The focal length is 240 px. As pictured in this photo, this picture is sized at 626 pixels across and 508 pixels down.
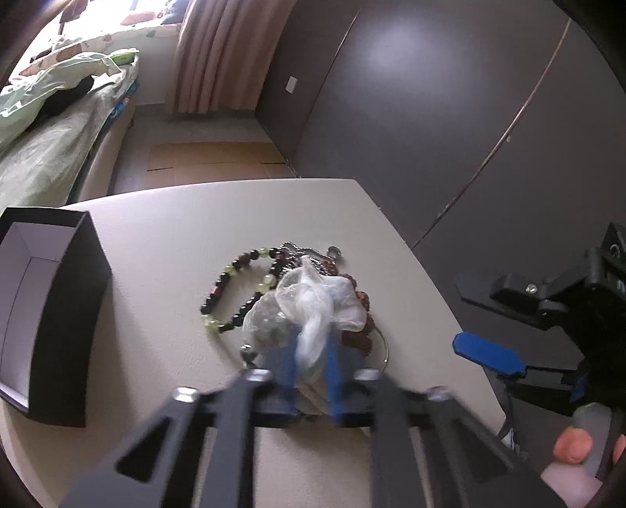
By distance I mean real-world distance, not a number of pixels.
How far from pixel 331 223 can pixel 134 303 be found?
0.645 ft

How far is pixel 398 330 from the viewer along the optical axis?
196 millimetres

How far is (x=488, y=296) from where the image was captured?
9.2cm

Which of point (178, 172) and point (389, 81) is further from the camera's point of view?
point (178, 172)

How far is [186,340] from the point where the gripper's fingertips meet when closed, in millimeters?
81

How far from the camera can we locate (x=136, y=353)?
0.114 metres

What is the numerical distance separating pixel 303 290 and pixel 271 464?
10.9 centimetres

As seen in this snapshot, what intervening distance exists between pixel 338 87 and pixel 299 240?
873mm

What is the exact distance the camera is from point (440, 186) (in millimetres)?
540

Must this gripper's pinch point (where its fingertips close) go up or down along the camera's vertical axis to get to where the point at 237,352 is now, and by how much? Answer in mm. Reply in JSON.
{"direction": "down", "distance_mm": 19}

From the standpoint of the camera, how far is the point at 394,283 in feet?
0.745

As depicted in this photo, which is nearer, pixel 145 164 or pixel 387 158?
pixel 387 158

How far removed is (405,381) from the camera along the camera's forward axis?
168 millimetres

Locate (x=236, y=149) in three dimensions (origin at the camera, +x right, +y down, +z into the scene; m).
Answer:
(-0.397, -0.620, 1.103)

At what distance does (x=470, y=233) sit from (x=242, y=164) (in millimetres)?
986

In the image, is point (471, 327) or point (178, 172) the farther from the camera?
point (178, 172)

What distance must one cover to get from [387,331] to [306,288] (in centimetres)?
9.7

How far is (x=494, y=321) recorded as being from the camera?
465 millimetres

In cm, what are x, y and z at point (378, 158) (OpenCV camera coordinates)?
(20.9, -34.8, 69.1)

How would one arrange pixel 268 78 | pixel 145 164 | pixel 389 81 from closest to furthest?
pixel 389 81 → pixel 145 164 → pixel 268 78

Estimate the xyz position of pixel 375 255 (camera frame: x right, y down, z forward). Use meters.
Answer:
(0.064, -0.013, 0.242)

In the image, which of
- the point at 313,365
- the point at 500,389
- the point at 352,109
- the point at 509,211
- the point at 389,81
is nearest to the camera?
the point at 313,365

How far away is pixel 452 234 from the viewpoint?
1.769 ft

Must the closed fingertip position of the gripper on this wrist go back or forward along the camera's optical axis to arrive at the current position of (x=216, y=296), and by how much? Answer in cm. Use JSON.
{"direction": "forward", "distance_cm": 2.6}

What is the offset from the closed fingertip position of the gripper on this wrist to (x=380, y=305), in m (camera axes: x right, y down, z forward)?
(0.060, -0.002, 0.075)

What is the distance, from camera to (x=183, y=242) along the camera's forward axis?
17.4 cm

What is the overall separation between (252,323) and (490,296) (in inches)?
4.74
